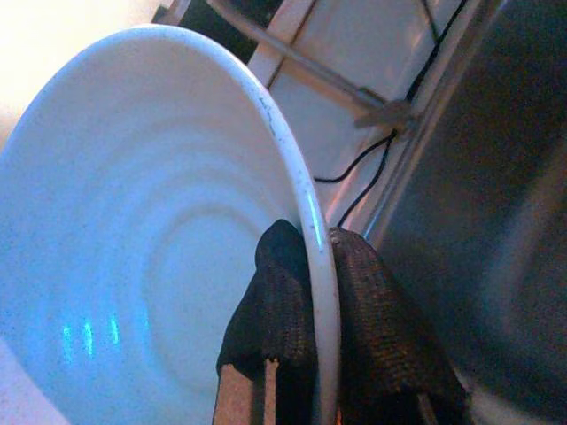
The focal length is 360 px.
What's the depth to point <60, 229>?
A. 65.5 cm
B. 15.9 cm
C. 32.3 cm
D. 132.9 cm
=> B
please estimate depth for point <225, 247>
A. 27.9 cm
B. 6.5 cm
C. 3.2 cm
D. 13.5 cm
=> D
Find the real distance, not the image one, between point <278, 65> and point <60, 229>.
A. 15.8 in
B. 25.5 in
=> A
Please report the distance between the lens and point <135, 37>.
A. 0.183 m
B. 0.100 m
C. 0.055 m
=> B
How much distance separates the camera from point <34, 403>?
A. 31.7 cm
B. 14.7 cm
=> B
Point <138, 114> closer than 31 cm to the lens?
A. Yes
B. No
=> A
